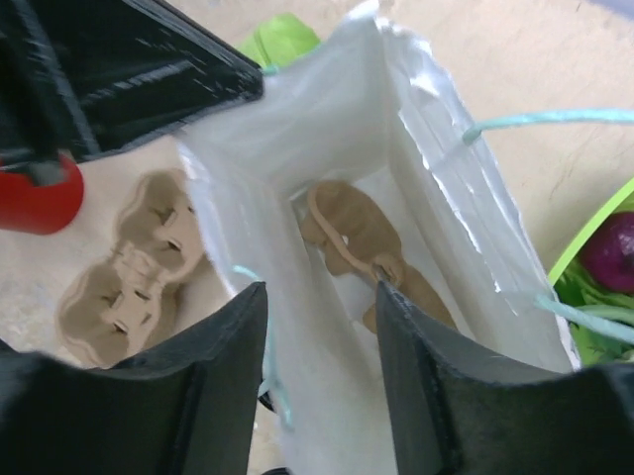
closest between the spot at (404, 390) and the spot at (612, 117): The spot at (404, 390)
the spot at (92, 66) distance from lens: 5.4 inches
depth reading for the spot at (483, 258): 7.9 inches
